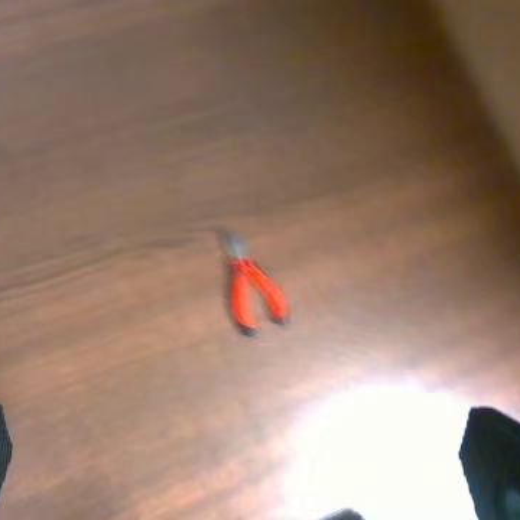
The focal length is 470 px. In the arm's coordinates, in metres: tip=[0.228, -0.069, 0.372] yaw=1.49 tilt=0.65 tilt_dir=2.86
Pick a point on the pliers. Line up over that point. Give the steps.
Pliers: pixel (246, 273)
Where the gripper would land: (177, 373)
Gap right in the image ≈ 0.070 m
Gap up in the image ≈ 0.103 m
Image right, in the arm's axes = (cos(yaw), sin(yaw)) = (cos(1.49), sin(1.49)) = (0.081, 0.997)
Image up, in the arm's axes = (-sin(yaw), cos(yaw)) = (-0.997, 0.081)
Move = gap right · image right + gap up · image up = 0.070 · (0.081, 0.997) + 0.103 · (-0.997, 0.081) = (-0.097, 0.078) m
Target = tip + move = (0.228, -0.069) + (-0.097, 0.078) = (0.131, 0.009) m
Distance to move = √((-0.097)² + 0.078²) = 0.124 m
Lined up before moving (within 0.02 m)? 0.124 ≥ 0.02, so no
